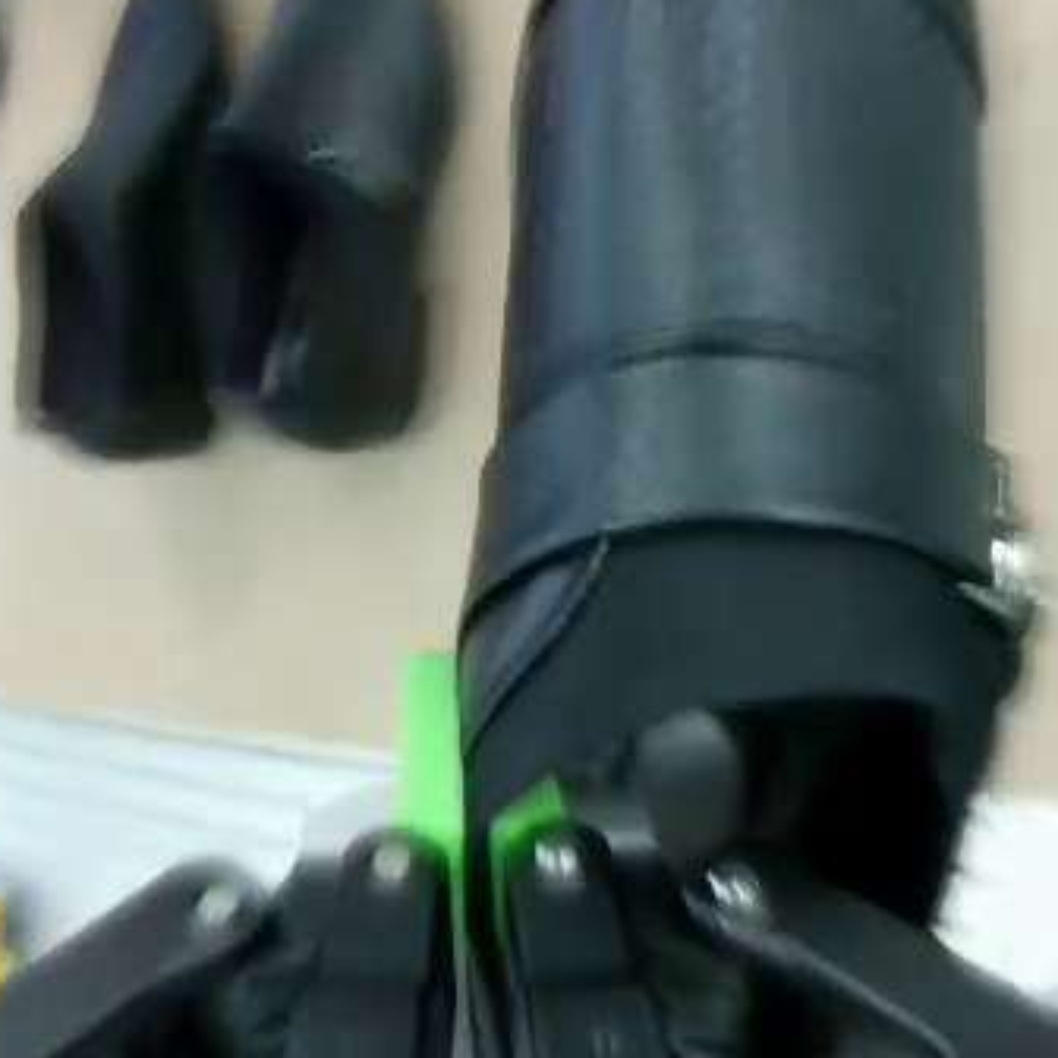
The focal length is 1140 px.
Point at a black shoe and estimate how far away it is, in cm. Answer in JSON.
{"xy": [322, 159], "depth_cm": 44.6}
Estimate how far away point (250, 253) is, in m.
0.460
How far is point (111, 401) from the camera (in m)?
0.493
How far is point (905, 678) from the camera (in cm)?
10.9
